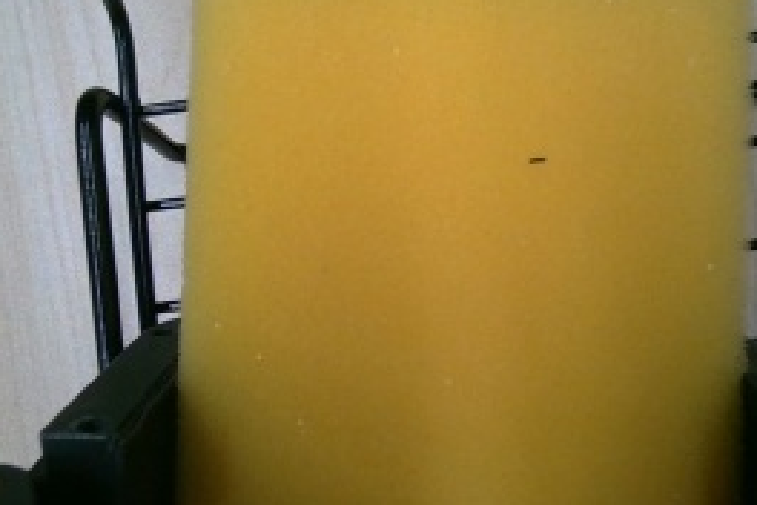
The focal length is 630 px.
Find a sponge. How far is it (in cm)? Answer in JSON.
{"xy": [463, 317], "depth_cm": 6.3}
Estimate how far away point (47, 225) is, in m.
0.147
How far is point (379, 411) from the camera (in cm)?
6.4
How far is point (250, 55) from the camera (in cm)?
6.6
